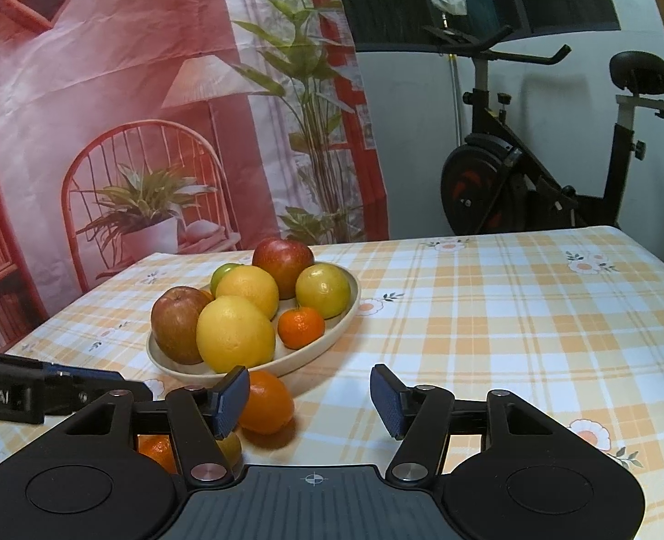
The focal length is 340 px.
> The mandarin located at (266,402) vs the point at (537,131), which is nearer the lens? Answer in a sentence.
When the mandarin located at (266,402) and the point at (537,131) are compared by distance to the camera, the closer is the mandarin located at (266,402).
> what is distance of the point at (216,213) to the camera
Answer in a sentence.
Looking through the camera, the point at (216,213) is about 31.9 inches away.
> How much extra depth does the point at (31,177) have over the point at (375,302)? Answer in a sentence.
The range offset of the point at (31,177) beyond the point at (375,302) is 7.9 inches.
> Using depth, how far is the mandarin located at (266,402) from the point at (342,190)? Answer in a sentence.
The mandarin located at (266,402) and the point at (342,190) are 34.8 inches apart.
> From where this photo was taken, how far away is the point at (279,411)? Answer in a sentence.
The point at (279,411) is at a depth of 6.9 inches.
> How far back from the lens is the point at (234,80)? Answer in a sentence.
The range from the camera to the point at (234,80) is 29.5 inches.
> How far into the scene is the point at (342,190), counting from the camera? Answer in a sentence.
The point at (342,190) sits 39.4 inches from the camera.
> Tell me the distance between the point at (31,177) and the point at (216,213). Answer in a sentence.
The distance from the point at (31,177) to the point at (216,213) is 18.9 inches.
